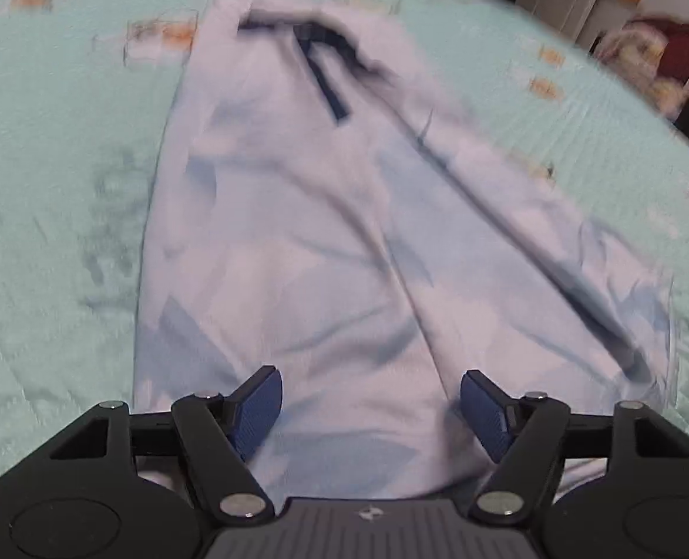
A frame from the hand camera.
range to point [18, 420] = 106 mm.
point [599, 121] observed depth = 558 mm.
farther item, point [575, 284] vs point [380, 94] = Point [380, 94].
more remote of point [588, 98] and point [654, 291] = Point [588, 98].
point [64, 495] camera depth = 55 mm.
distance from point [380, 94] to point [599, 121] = 429 mm.
